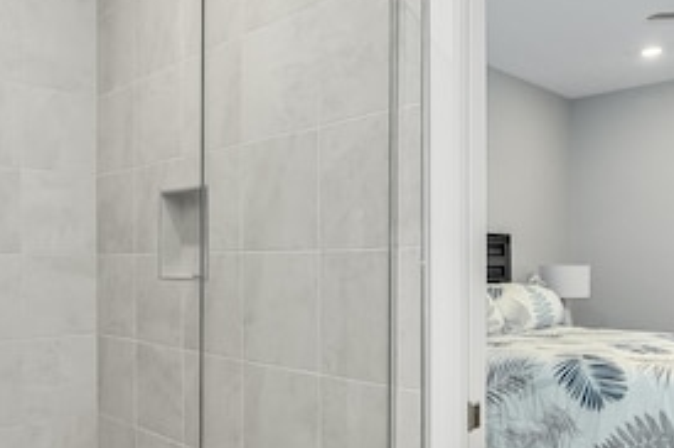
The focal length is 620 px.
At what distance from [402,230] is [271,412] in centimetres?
48

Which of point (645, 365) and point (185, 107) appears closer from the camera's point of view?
point (185, 107)

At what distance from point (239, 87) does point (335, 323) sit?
1.58ft

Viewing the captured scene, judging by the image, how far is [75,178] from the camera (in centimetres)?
246

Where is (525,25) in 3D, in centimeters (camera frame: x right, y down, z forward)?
(123, -129, 432)

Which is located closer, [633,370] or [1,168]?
[1,168]

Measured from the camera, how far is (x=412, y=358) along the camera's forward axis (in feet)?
4.32

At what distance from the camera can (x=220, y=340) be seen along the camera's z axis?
1.04 m

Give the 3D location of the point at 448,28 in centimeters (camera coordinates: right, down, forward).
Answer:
(22, -38, 129)

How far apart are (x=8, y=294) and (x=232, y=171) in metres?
1.63

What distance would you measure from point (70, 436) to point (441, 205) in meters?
1.88

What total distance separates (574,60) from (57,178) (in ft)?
13.2

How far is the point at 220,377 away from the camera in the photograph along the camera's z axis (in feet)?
3.49

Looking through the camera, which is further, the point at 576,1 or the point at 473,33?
the point at 576,1

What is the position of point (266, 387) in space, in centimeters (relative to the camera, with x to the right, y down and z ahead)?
(-13, 30, 110)

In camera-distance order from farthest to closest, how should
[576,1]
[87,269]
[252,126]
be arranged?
1. [576,1]
2. [87,269]
3. [252,126]

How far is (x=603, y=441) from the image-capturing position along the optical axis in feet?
9.34

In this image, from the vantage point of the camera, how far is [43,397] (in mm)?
2305

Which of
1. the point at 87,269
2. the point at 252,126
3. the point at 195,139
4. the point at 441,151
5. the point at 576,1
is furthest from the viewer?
the point at 576,1

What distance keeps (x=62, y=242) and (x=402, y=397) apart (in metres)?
1.66

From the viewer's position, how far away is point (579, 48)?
4.73m

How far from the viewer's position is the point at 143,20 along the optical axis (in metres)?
2.31

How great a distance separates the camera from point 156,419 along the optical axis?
84.4 inches
